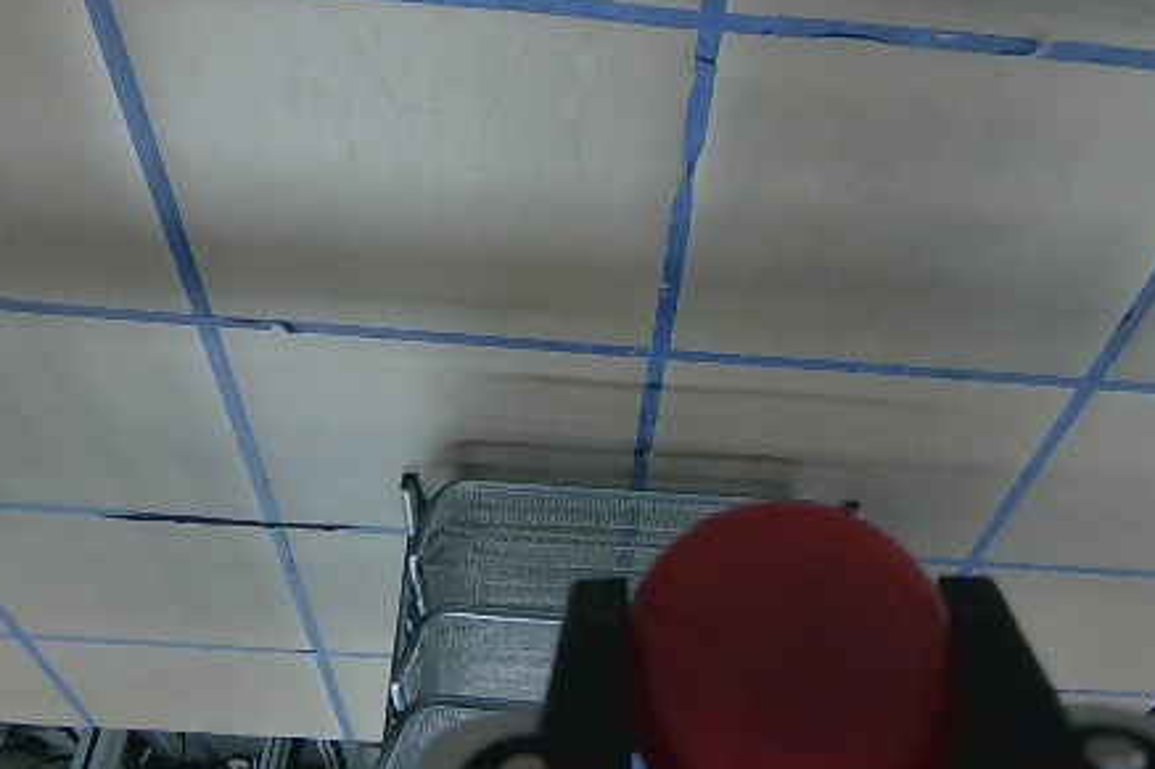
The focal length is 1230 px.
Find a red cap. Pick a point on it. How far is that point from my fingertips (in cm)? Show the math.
Where the fingertips would meet: pixel (779, 647), depth: about 16.0 cm
Red cap: pixel (791, 659), depth: about 13.2 cm
Forward = object depth - fingertip depth = 13.2 - 16.0 = -2.8 cm
Right of the fingertips: about -0.1 cm
Down from the fingertips: about -0.9 cm
Distance = sqrt(forward^2 + right^2 + down^2) = sqrt((-2.8)^2 + (-0.1)^2 + (-0.9)^2) = 2.9 cm
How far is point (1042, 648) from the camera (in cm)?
98.0
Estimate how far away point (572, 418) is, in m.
0.720
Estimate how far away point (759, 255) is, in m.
0.597
